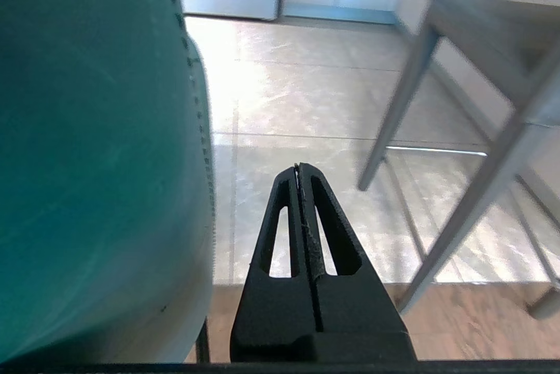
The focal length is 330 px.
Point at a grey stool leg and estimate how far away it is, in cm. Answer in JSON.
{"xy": [416, 65], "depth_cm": 81.2}
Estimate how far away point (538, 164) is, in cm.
111.2
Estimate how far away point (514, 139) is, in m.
0.489
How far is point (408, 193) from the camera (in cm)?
114.7
